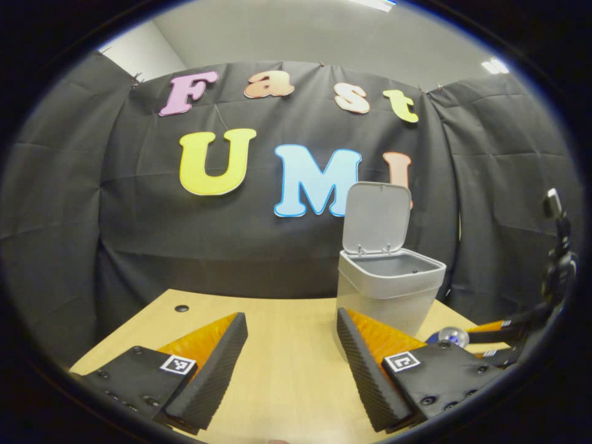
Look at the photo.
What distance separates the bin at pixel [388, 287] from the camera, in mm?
It's about 346 mm away.
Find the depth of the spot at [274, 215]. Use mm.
Close to 811 mm.
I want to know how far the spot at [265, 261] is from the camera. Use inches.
It's about 32.6 in away.
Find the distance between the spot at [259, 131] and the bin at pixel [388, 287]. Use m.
That's roughly 0.842 m.
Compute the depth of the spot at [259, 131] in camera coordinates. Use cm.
The spot at [259, 131] sits about 79.8 cm away.
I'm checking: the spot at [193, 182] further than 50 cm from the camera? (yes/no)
Yes.
